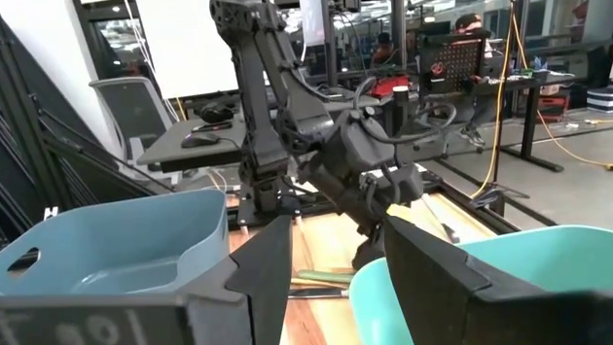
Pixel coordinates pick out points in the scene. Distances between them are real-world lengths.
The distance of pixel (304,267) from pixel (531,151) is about 3.44 meters.
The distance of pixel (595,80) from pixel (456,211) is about 4.92 meters.
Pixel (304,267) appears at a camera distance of 0.49 meters.
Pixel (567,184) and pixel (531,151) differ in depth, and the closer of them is pixel (567,184).
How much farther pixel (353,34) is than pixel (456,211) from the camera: 2.68 meters.
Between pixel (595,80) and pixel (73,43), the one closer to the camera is pixel (73,43).
